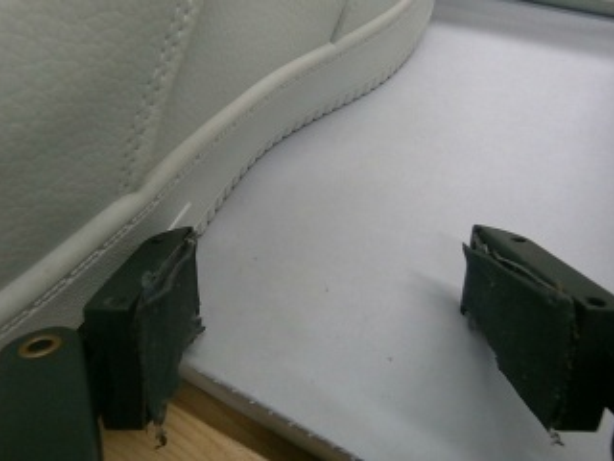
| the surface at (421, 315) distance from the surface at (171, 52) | 8.2 centimeters |
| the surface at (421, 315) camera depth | 10.6 centimeters |
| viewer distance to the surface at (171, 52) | 7.3 centimeters |
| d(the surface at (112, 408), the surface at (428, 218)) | 9.7 centimeters |
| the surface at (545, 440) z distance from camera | 7.9 centimeters |
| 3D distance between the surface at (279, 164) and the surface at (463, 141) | 6.6 centimeters |
